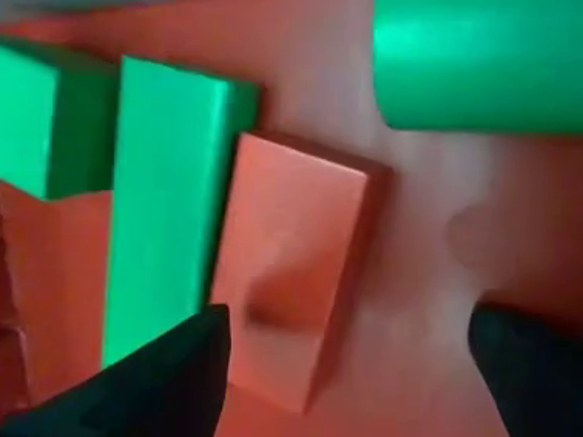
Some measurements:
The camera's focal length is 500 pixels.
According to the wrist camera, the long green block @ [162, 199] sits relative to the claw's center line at 1.0 in up.
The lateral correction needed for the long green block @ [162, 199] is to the left.
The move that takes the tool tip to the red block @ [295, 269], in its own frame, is 0.6 in to the left, 0.5 in up and 0.2 in forward.
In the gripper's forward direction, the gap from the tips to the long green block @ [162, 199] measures 0.7 in.
